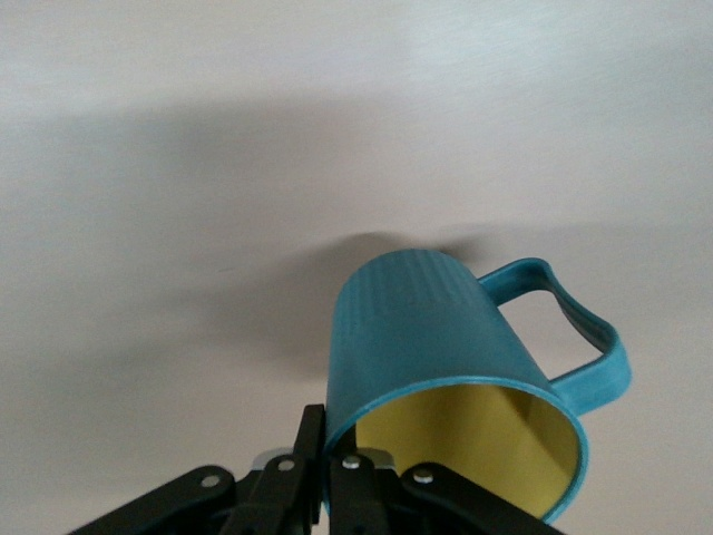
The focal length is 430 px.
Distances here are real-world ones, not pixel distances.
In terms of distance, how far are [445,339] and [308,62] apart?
15.4cm

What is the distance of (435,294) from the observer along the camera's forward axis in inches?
6.45

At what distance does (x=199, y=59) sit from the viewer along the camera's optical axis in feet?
0.69

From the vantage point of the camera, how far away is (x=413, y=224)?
243 mm

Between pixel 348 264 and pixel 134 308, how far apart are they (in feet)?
0.45

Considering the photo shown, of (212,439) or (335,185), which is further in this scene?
(212,439)

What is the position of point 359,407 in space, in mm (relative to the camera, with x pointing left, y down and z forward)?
(0, 40, 124)

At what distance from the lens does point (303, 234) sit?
24.6 cm

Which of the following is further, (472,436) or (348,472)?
(472,436)

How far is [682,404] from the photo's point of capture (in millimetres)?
290

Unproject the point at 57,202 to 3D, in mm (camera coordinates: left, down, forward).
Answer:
(169, -38, 239)

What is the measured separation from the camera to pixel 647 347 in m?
0.27

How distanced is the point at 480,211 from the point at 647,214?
0.09 metres

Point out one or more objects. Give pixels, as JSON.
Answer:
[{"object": "cup", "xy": [468, 385]}]

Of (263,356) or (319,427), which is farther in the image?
(263,356)

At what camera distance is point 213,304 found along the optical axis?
0.26 meters

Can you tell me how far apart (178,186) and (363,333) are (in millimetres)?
146

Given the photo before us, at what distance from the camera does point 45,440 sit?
30.8 centimetres
